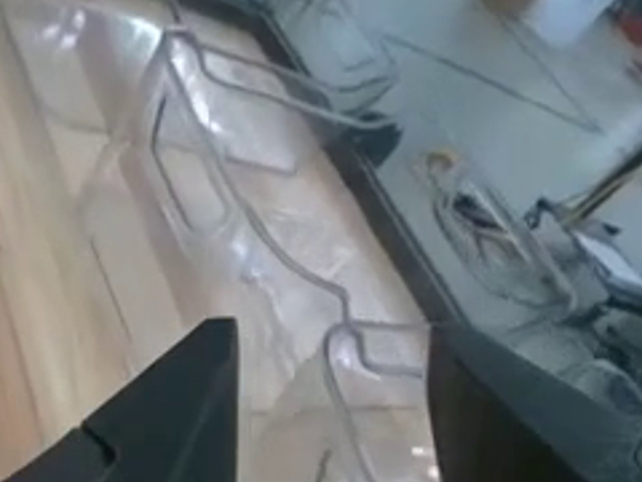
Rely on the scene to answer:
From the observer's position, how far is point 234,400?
9.3 centimetres

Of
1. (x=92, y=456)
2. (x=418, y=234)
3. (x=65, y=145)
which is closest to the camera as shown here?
(x=92, y=456)

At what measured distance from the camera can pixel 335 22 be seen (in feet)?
13.506

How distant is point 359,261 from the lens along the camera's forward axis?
24.55 inches

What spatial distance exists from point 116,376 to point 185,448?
0.338 meters

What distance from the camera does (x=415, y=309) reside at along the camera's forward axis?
0.624 metres

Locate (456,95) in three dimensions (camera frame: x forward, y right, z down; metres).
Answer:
(4.257, 0.644, -0.711)

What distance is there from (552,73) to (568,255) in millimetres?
1133

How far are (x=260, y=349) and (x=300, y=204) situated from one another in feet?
0.561

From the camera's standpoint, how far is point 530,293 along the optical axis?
3355mm

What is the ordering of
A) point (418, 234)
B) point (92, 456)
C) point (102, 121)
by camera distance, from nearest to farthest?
point (92, 456), point (102, 121), point (418, 234)

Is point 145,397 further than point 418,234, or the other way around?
point 418,234

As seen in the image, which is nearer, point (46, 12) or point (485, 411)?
point (485, 411)

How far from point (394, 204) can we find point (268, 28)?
0.218 m

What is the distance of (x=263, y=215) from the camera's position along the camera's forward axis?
0.580 metres

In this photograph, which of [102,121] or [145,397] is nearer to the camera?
[145,397]

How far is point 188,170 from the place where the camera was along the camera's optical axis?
55.4cm

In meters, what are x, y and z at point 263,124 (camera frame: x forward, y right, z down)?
(0.676, -0.047, -0.091)

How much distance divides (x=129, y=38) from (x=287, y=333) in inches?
10.47

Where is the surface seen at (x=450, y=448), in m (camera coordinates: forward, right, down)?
(0.098, 0.014, 0.023)

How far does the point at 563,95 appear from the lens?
416.6cm

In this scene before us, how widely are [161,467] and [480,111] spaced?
4.263 meters

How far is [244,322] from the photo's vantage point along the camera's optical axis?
484 mm
